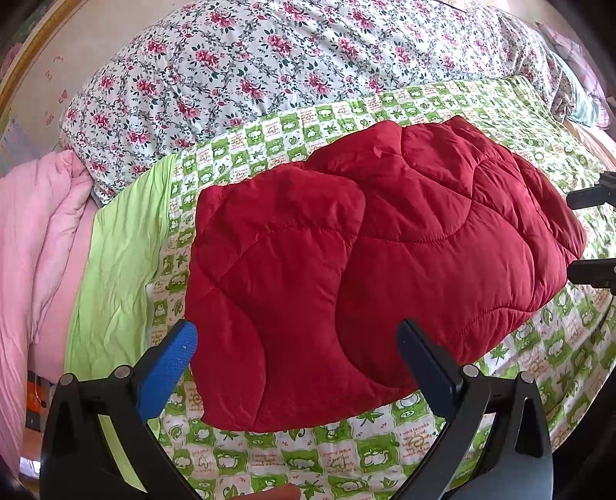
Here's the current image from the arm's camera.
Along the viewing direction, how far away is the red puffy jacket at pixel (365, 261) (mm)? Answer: 187
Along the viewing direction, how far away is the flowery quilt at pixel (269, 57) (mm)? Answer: 368
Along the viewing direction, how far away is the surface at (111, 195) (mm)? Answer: 512
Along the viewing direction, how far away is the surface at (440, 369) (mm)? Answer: 66
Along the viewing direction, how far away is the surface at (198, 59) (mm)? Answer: 332
